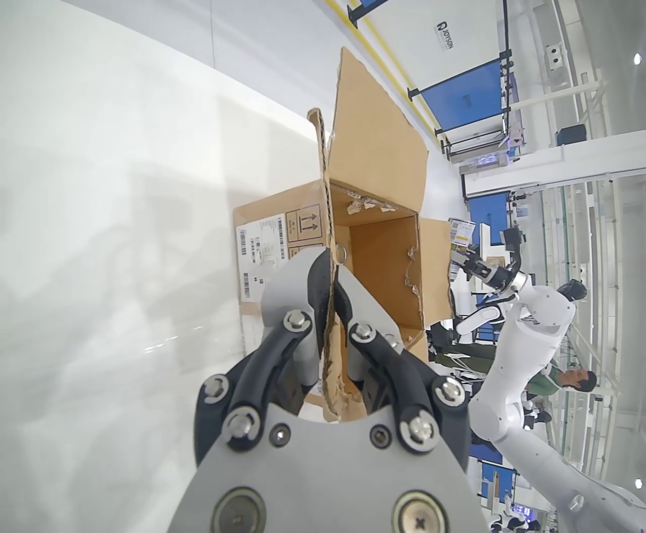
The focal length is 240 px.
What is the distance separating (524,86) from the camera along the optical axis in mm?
4016

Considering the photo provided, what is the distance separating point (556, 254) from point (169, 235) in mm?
7122

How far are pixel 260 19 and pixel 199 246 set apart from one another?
152.2 centimetres

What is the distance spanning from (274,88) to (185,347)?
1.38 meters

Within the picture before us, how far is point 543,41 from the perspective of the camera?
3548 millimetres

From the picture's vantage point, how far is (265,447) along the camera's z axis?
0.183ft

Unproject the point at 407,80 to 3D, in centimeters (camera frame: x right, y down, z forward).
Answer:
(95.1, -227.3, 284.5)

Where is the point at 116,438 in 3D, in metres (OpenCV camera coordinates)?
(-0.200, 0.162, 0.210)

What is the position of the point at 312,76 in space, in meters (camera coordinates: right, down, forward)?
(-0.105, -1.198, 1.474)

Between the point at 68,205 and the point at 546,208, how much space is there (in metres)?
7.17

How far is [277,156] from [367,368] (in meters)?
0.40

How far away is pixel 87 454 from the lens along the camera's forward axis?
191 millimetres

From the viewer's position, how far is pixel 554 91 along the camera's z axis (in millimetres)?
3873

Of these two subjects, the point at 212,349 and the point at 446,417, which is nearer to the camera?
the point at 446,417

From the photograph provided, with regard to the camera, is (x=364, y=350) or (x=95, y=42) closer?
(x=364, y=350)

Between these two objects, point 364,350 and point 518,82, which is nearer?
point 364,350

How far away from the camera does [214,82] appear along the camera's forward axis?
31.3 cm

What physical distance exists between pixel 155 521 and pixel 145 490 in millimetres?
39

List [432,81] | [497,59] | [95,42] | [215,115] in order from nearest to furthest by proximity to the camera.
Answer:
1. [95,42]
2. [215,115]
3. [497,59]
4. [432,81]

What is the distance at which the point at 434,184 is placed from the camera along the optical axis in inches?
146.20

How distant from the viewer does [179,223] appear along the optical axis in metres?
0.27

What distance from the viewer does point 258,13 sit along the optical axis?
1145 mm

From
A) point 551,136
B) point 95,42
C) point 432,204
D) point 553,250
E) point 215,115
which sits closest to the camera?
point 95,42
